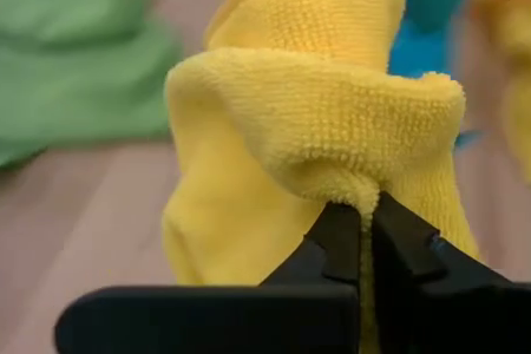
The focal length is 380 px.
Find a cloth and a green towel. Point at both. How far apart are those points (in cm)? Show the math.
Cloth: pixel (303, 130), depth ≈ 9.6 cm
Green towel: pixel (60, 57), depth ≈ 35.7 cm
Offset across the image ≈ 25.4 cm
Depth offset = 35.7 - 9.6 = 26.1 cm
Total distance = √(offset across the image² + depth offset²) = √(25.4² + 26.1²) = 36.4 cm
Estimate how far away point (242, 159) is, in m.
0.116
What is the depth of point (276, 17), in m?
0.122
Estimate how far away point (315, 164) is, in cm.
9.6
